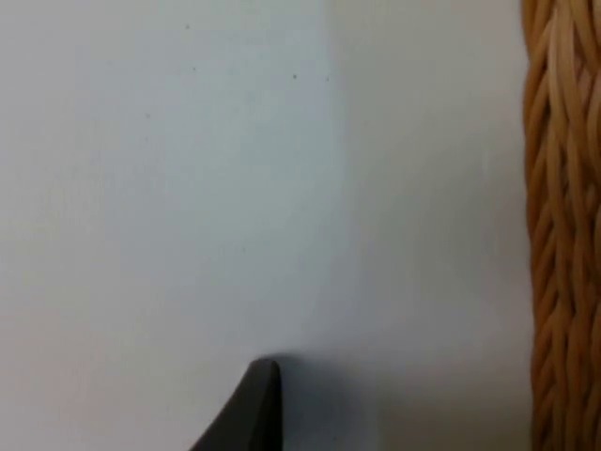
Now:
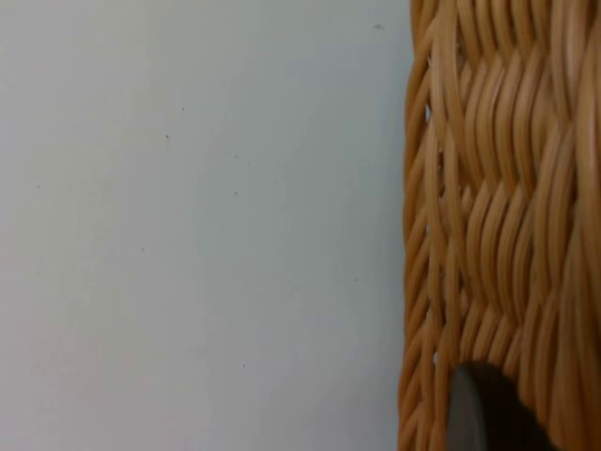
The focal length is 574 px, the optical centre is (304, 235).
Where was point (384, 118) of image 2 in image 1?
out of view
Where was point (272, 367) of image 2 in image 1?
[54, 310]
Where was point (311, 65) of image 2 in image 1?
out of view
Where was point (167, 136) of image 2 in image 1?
out of view
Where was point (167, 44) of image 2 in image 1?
out of view
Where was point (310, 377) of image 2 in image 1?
[169, 329]
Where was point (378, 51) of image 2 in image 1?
out of view
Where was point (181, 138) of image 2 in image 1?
out of view
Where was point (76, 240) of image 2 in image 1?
out of view
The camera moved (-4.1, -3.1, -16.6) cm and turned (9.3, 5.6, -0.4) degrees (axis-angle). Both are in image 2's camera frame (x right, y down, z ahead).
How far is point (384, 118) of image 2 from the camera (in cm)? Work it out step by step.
In image 1: out of view, so can't triangulate
Depth by eye ~ 29.3 cm
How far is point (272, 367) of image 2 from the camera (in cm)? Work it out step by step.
In image 1: (54, 310)
Lens distortion: small
With the camera's turn undone = (54, 310) rotated by (-9.3, -5.6, 0.4) degrees = (-28, 412)
Shift in x = -28 - 272 = -300 px
Pixels from centre = -28 - 304 = -332 px
Depth = (focal length * move right - pixels from centre * move ahead) / shift = (574 * (-4.1) - (-332) * (-16.6)) / (-300) = (-2353.4 - 5511.2) / (-300) = -7864.6 / (-300) = 26.2 cm
